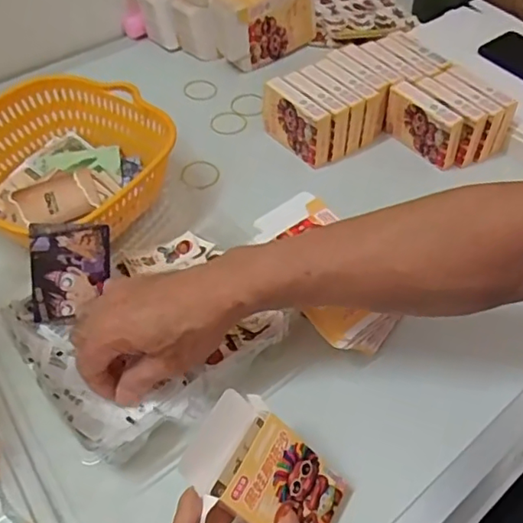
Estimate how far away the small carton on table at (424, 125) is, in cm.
65.4
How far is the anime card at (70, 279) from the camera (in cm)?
46.5
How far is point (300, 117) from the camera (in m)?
0.62
